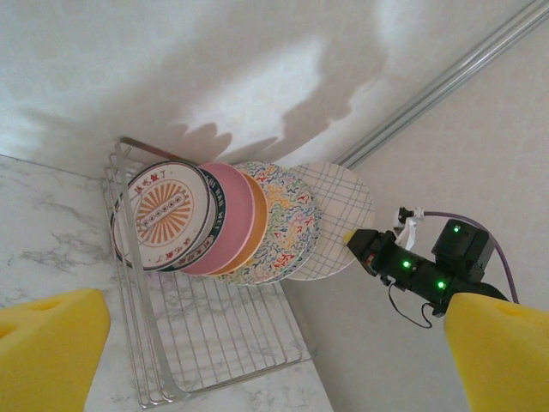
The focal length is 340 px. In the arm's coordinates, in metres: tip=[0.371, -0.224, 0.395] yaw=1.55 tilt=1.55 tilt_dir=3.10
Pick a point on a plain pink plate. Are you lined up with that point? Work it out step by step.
Plain pink plate: pixel (232, 240)
Where the gripper would land if lowered straight down: below the picture
Offset right in the picture ≈ 0.121 m
Offset up in the picture ≈ 0.346 m
Picture right, in the arm's axes = (cos(yaw), sin(yaw)) = (cos(1.55), sin(1.55)) = (0.021, 1.000)
Picture up, in the arm's axes = (-sin(yaw), cos(yaw)) = (-1.000, 0.021)
Move = offset right × picture right + offset up × picture up = 0.121 × (0.021, 1.000) + 0.346 × (-1.000, 0.021) = (-0.343, 0.128) m
Target = tip + move = (0.371, -0.224) + (-0.343, 0.128) = (0.028, -0.096) m
Length of the move = √((-0.343)² + 0.128²) = 0.366 m
Lined up (within 0.02 m)? 0.366 ≥ 0.02, so no
